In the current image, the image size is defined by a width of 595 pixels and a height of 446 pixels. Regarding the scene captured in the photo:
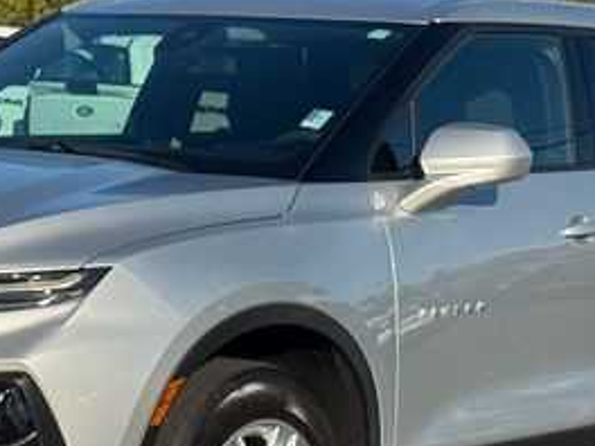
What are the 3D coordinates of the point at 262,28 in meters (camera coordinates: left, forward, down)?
(0.11, 6.44, -0.60)

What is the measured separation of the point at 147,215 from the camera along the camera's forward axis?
206 inches

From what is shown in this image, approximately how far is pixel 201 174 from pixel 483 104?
1.11m

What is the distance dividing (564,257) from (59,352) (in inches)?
78.4

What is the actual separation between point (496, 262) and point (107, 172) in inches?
47.6

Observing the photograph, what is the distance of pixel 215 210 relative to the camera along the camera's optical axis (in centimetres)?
539

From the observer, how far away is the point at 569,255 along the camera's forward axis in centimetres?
631

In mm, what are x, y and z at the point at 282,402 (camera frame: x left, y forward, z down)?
(38, 5429, 471)

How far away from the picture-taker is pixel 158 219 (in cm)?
525

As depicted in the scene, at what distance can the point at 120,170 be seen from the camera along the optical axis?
567 centimetres

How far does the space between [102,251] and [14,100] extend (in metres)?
1.69

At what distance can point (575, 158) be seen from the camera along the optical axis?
657 cm

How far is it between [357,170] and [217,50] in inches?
32.1

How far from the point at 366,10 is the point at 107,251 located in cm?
173

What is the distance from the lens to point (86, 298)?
495 centimetres

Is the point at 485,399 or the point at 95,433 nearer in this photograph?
the point at 95,433

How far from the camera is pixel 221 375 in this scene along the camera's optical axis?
5.27m

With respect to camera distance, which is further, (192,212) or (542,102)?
(542,102)

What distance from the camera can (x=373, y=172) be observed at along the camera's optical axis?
5.84 m

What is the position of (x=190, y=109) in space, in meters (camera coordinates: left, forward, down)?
(0.32, 6.17, -0.34)
